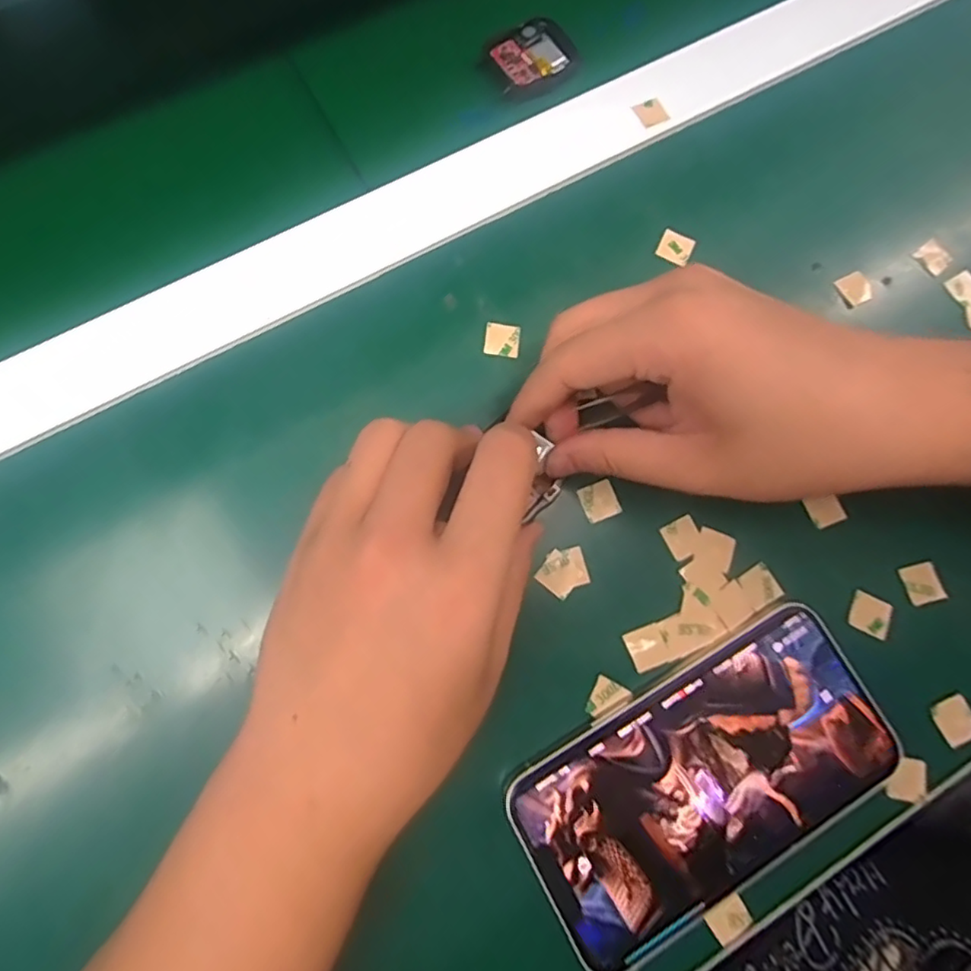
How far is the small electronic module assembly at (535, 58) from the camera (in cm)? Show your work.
Edge pixels: (502, 75), (564, 33)
Physical span ≈ 3.9 cm
Span in the image = √((564 − 502)² + (75 − 33)²) = 75 px
Focal length ≈ 600 px
Distance = focal length × physical span ÷ span in the image = 600 × 3.9 ÷ 75 = 31.2 cm
